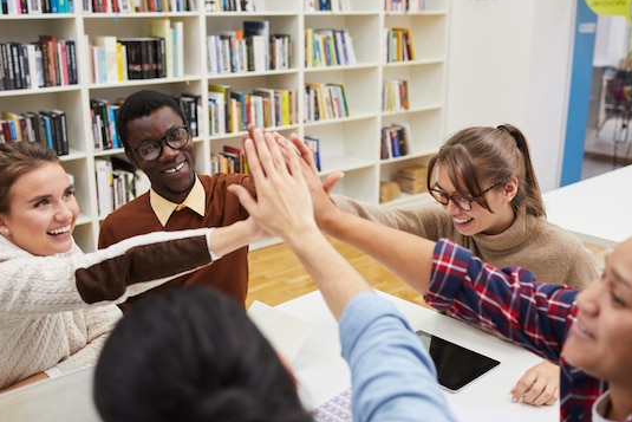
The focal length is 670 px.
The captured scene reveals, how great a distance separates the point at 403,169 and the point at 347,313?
4.74m

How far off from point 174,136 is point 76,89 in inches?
76.4

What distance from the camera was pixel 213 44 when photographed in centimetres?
413

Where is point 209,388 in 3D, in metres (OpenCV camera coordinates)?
(-0.10, 0.17, 0.62)

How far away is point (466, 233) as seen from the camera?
6.65ft

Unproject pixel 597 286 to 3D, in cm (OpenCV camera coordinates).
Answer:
(42, 11, 99)

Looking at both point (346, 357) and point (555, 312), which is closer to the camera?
point (346, 357)

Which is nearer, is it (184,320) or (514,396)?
(184,320)

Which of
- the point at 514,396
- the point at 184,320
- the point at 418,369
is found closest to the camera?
the point at 184,320

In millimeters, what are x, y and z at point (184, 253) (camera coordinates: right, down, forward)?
(-276, 89, 1400)

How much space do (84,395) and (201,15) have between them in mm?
3196

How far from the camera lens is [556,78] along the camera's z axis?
5313 millimetres

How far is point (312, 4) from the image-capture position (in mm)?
4545

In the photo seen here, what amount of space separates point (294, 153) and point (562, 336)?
0.61 metres

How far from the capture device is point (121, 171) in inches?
155

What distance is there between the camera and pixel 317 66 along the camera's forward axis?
4.70 meters

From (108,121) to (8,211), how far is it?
235cm

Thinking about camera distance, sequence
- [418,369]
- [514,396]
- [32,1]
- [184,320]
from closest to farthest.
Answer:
[184,320], [418,369], [514,396], [32,1]

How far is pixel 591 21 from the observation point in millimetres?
5239

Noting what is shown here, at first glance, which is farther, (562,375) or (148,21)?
(148,21)

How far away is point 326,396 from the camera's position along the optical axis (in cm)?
147

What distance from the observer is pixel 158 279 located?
1421 mm

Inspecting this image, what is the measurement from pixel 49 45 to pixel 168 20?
71cm
